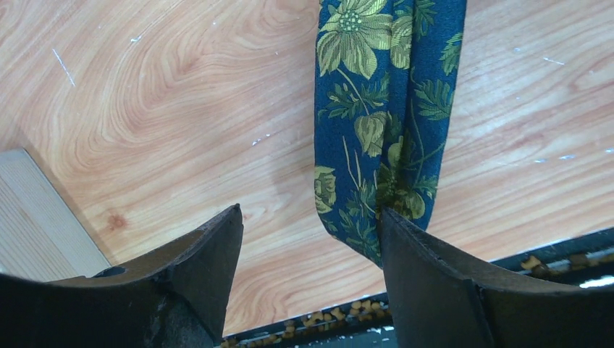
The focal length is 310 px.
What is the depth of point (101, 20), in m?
0.171
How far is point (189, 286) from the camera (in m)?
0.084
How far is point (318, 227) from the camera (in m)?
0.188
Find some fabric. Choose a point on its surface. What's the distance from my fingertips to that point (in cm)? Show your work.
Where the fingertips would meet: pixel (309, 213), depth ~ 14.9 cm
Fabric: pixel (389, 40), depth ~ 12.2 cm
Ahead = object depth - fingertip depth = 12.2 - 14.9 = -2.7 cm
Right of the fingertips ~ 3.1 cm
Down from the fingertips ~ -7.1 cm
Distance = sqrt(ahead**2 + right**2 + down**2) = sqrt((-2.7)**2 + 3.1**2 + (-7.1)**2) = 8.2 cm
